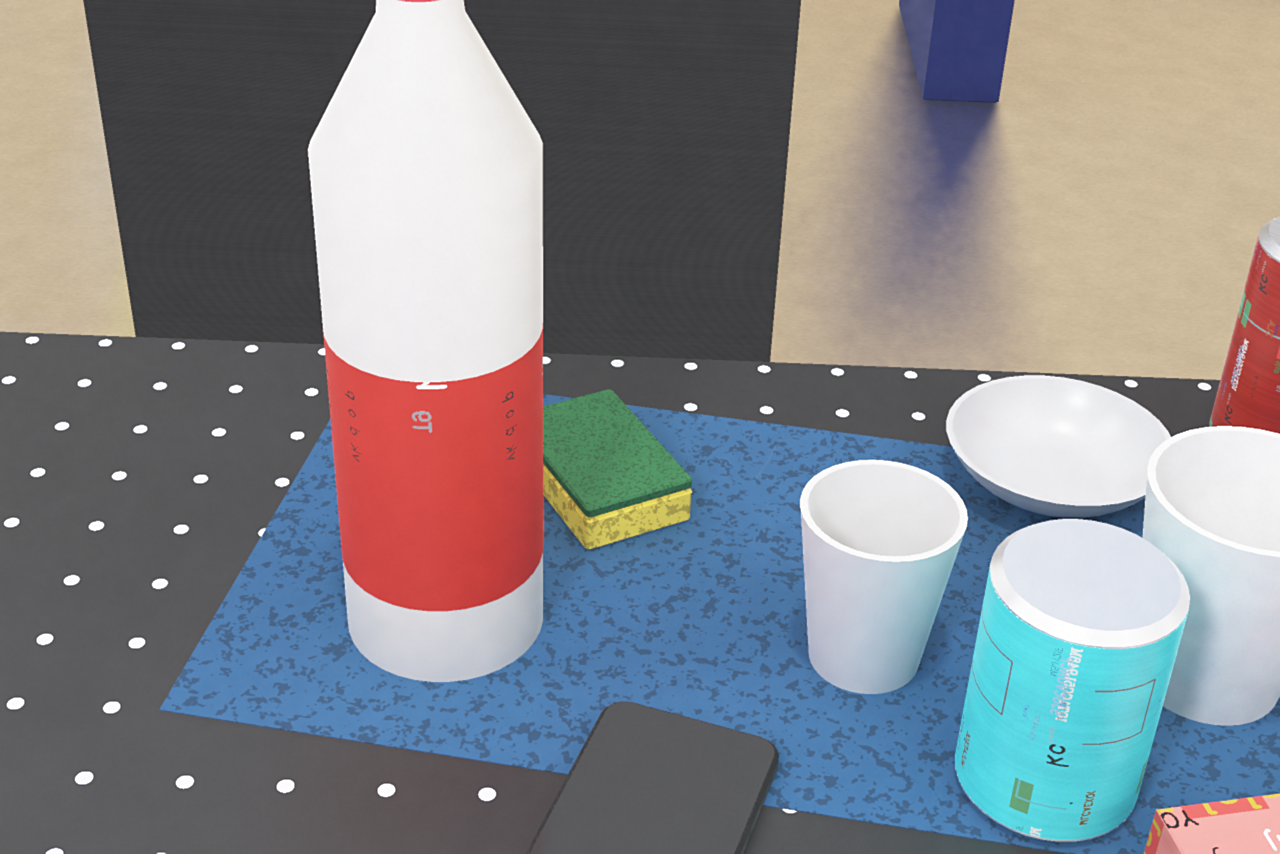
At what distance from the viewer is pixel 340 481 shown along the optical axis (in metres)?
0.729

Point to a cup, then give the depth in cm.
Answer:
[1220,571], 69.9 cm

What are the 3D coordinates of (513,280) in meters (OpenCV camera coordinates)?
(-0.048, -0.055, 0.667)

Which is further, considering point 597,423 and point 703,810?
point 597,423

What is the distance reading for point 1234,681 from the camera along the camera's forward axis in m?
0.735

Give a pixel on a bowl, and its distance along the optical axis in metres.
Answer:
(1055, 444), 0.917 metres

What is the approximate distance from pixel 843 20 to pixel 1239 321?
268.6 centimetres

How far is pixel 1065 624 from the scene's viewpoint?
638 millimetres

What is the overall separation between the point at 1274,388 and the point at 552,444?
36.2 cm

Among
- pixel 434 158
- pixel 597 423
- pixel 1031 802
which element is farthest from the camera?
pixel 597 423

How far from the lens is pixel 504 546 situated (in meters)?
0.733

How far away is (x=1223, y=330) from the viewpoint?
8.328 ft

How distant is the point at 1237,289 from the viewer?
263.8 centimetres

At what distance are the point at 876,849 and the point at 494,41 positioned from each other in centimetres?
138.8

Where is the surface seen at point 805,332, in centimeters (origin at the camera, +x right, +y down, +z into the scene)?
(23.5, -13.4, 249.9)

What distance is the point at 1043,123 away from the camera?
310.3 centimetres

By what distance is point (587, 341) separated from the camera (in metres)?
2.140

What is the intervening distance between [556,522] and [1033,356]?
172.0 centimetres

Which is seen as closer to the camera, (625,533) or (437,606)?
(437,606)
